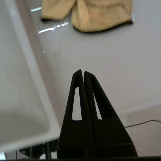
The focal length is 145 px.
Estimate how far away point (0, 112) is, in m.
0.333
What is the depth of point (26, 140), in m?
0.265
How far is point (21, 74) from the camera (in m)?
0.300
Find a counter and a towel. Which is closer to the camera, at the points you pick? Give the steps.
Counter: at (131, 56), depth ≈ 28.3 cm
Towel: at (86, 13), depth ≈ 25.1 cm
Depths: 25.1 < 28.3
Closer: towel
